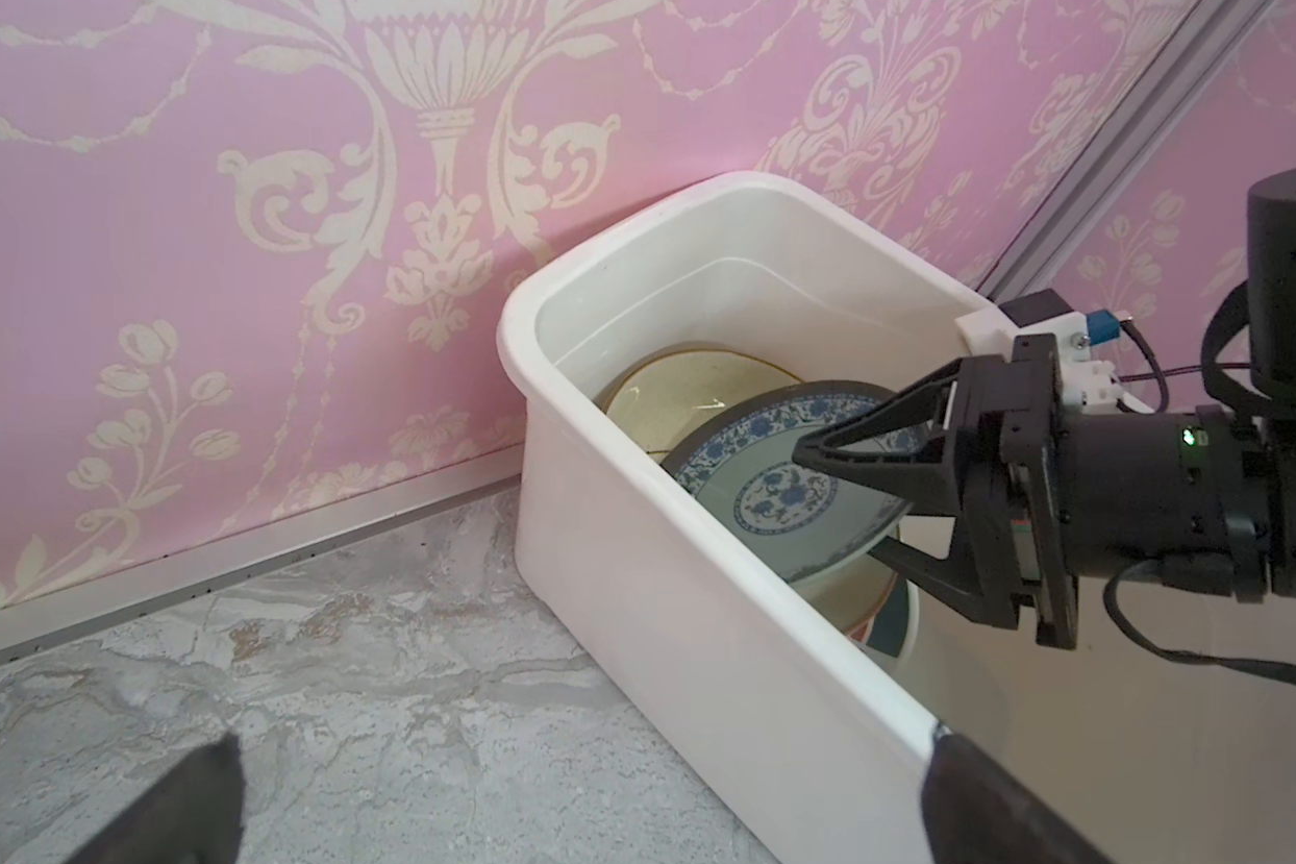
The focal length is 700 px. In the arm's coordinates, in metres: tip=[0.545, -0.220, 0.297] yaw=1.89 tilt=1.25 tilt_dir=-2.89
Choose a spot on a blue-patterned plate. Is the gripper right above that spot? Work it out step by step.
Blue-patterned plate: at (771, 486)
Where the gripper would land: below the image
Offset right in the image ~ 0.124 m
Offset up in the image ~ 0.167 m
Image right, in the arm's axes = (cos(yaw), sin(yaw)) = (cos(1.89), sin(1.89)) = (-0.314, 0.949)
Image up, in the arm's axes = (-sin(yaw), cos(yaw)) = (-0.949, -0.314)
Move = offset right * image right + offset up * image up = 0.124 * (-0.314, 0.949) + 0.167 * (-0.949, -0.314) = (-0.197, 0.065) m
New position = tip + move = (0.545, -0.220) + (-0.197, 0.065) = (0.348, -0.155) m
Length of the move = sqrt((-0.197)**2 + 0.065**2) = 0.207 m
Lined up (within 0.02 m)? 0.207 >= 0.02, so no
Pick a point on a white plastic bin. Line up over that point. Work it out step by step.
White plastic bin: at (727, 660)
Where the gripper would land: below the image
Offset right in the image ~ 0.093 m
Offset up in the image ~ 0.091 m
Image right, in the arm's axes = (cos(yaw), sin(yaw)) = (cos(1.89), sin(1.89)) = (-0.314, 0.949)
Image up, in the arm's axes = (-sin(yaw), cos(yaw)) = (-0.949, -0.314)
Move = offset right * image right + offset up * image up = 0.093 * (-0.314, 0.949) + 0.091 * (-0.949, -0.314) = (-0.116, 0.060) m
New position = tip + move = (0.545, -0.220) + (-0.116, 0.060) = (0.429, -0.160) m
Length of the move = sqrt((-0.116)**2 + 0.060**2) = 0.131 m
Lined up already (within 0.02 m)? 0.131 >= 0.02, so no
